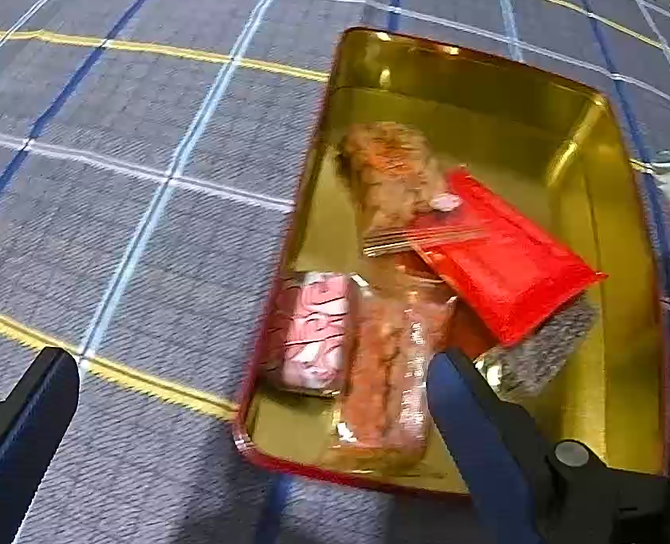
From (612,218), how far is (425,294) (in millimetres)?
128

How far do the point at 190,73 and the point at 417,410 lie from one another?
250 millimetres

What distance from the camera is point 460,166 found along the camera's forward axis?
28.2 centimetres

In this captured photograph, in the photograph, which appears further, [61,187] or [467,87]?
[467,87]

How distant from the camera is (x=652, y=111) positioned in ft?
1.13

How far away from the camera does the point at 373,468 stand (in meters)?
0.18

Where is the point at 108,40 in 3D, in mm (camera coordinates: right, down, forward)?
(-166, -172, 308)

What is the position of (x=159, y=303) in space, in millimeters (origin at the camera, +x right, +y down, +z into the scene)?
(-81, 16, 220)

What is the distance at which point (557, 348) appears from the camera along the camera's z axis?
19.5 centimetres

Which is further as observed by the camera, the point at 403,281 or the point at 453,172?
the point at 453,172

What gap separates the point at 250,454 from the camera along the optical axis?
0.15 metres

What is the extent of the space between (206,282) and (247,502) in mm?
104

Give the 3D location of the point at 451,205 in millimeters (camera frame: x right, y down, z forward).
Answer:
(55, -30, 227)

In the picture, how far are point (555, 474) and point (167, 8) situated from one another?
0.39 meters

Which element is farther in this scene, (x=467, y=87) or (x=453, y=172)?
(x=467, y=87)

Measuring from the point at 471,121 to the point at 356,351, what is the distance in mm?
178

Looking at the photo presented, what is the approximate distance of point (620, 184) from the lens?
0.24 metres

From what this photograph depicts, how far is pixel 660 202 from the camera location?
29.4cm

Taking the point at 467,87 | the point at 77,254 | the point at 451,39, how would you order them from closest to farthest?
the point at 77,254, the point at 467,87, the point at 451,39

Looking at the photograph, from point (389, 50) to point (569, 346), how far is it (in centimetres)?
19.1

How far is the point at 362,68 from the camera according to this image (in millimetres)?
285

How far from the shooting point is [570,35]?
383 mm

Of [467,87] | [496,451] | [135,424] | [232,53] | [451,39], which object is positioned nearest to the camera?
[496,451]
